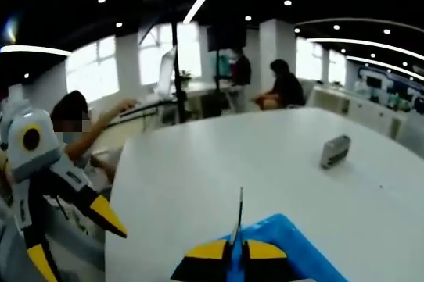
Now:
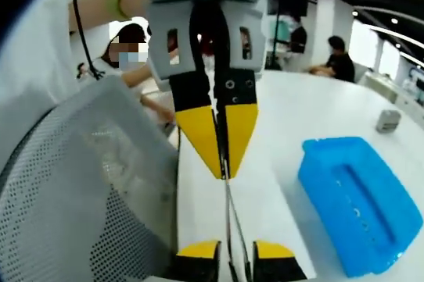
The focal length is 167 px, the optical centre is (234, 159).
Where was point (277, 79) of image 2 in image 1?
[208, 130]
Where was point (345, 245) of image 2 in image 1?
out of view
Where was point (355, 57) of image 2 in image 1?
[302, 74]
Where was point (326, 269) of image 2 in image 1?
out of view
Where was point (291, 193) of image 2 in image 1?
out of view
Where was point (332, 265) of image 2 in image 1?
out of view
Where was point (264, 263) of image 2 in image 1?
on the gripper
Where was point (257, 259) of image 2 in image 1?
on the gripper
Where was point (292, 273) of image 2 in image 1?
on the gripper
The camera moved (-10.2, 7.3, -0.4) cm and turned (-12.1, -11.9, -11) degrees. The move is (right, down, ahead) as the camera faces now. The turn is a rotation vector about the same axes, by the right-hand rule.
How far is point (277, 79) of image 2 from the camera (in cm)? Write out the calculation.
In image 1: (208, 130)
Lens distortion: too large to triangulate
Depth ≈ 56.9 cm
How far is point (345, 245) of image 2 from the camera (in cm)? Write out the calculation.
In image 1: out of view, so can't triangulate
Depth ≈ 11.8 cm
